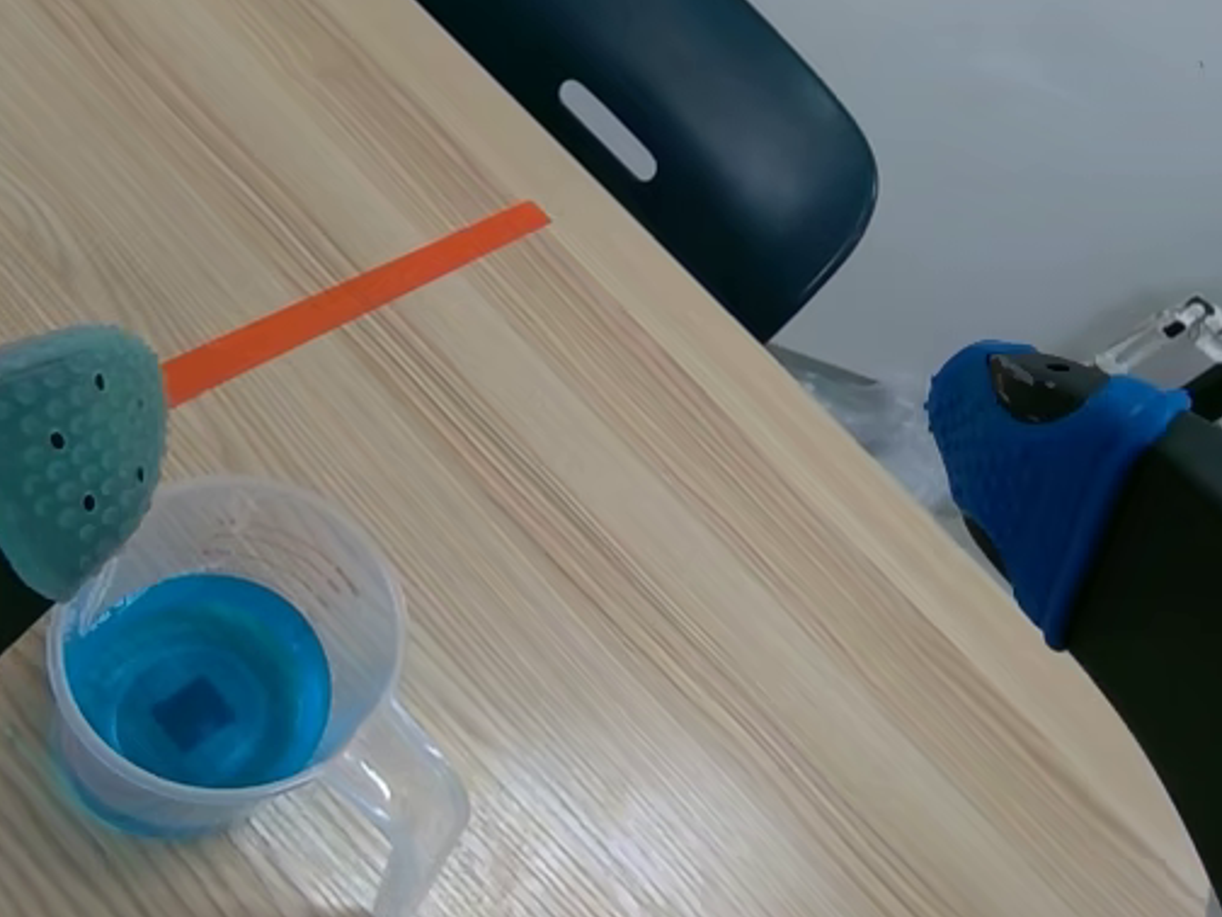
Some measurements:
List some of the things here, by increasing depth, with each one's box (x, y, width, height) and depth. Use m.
1. orange tape strip: [162, 201, 388, 207]; 0.394 m
2. clear plastic bag: [771, 347, 179, 167]; 1.830 m

